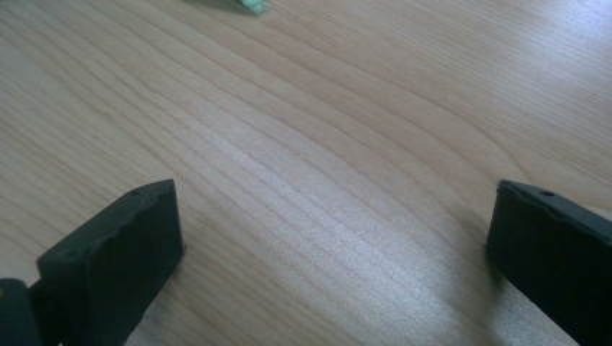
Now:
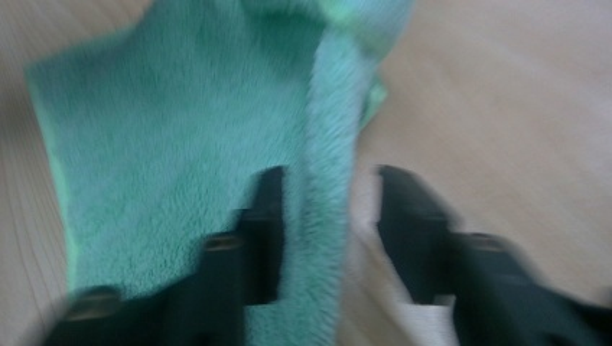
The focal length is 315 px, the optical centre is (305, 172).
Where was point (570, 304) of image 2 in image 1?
on the gripper
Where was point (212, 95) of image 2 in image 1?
out of view
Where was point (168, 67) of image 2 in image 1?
out of view
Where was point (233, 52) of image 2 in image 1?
out of view
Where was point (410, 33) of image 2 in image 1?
out of view
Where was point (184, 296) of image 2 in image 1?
on the gripper
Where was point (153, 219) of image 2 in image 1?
out of view
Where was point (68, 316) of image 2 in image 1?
on the gripper
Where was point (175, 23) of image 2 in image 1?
out of view
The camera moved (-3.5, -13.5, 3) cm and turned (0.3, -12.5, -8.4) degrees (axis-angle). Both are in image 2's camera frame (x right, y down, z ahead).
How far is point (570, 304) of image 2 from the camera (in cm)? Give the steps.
Same point in image 1: it moves with the camera, so can't triangulate
Depth ≈ 5.5 cm
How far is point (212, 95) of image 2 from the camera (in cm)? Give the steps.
Same point in image 1: out of view, so can't triangulate
Depth ≈ 18.0 cm
